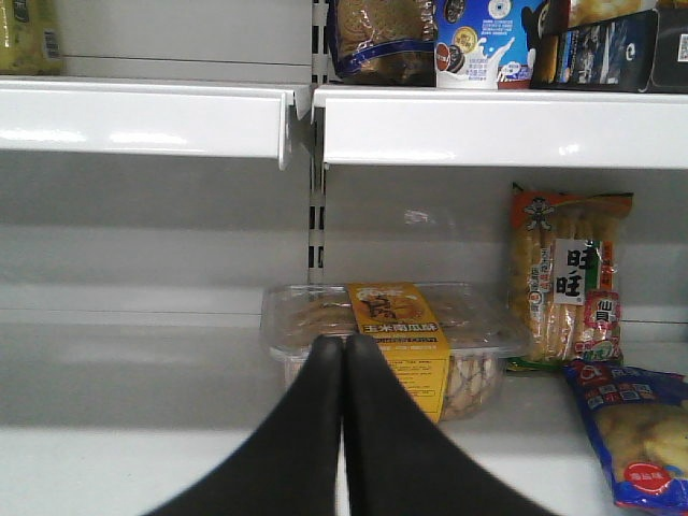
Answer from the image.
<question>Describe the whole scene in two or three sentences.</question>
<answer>White store-style shelves hold a few packaged foods, with much of the left side empty. A clear plastic container with a yellow and orange label sits near the middle of the lower shelf, with snack bags to its right. More packages stand on the upper shelf, and a dark, pointed shape, probably part of the gripper, rises from the bottom of the view.</answer>
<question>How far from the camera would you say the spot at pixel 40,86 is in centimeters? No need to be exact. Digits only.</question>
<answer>25</answer>
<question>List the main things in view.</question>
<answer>White shelves, clear plastic container, snack bags, other food packages, dark pointed shape</answer>
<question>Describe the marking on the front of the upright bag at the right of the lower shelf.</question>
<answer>It has a white panel with large black Chinese characters, including 旺.</answer>
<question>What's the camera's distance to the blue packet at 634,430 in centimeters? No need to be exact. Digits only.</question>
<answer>43</answer>
